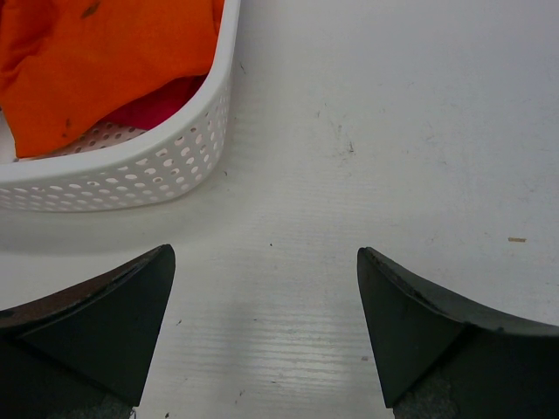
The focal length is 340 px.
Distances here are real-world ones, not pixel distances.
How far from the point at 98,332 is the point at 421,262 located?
0.614ft

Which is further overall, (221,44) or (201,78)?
(201,78)

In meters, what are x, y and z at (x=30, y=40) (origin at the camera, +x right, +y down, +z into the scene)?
(-0.212, -0.148, 0.290)

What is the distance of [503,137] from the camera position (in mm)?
252

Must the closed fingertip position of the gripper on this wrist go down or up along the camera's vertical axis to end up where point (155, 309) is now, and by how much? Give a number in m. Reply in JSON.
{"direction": "down", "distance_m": 0.018}

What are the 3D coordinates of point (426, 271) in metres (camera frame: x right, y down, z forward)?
(0.093, 0.036, 0.212)

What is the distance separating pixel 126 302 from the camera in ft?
0.336

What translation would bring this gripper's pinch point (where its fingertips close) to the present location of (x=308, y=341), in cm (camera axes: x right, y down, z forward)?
(2.3, 5.8, 5.1)

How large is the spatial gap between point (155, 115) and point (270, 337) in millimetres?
186

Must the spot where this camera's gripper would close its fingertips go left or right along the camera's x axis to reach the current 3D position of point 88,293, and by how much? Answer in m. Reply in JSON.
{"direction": "left", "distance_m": 0.045}

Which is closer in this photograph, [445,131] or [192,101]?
[192,101]

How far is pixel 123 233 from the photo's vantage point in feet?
0.808

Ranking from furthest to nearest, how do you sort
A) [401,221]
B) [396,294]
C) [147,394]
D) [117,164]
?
[401,221]
[147,394]
[117,164]
[396,294]

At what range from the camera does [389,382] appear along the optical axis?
10.7 cm

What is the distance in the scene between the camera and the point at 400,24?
32.2cm

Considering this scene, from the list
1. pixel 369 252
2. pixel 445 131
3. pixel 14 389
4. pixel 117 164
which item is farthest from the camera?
pixel 445 131

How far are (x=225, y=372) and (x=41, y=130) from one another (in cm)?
23.0

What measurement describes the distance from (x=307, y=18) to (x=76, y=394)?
14.16 inches

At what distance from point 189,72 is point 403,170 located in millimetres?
169

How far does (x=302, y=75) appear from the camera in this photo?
0.993ft

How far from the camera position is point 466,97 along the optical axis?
0.273m

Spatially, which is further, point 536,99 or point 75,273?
point 536,99

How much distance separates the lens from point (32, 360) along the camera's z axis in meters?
0.064

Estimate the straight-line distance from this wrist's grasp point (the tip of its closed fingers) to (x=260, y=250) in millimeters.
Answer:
81

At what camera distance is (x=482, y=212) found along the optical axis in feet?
0.742

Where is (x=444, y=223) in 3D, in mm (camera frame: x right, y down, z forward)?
(110, 6, 226)

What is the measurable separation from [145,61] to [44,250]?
15.5cm
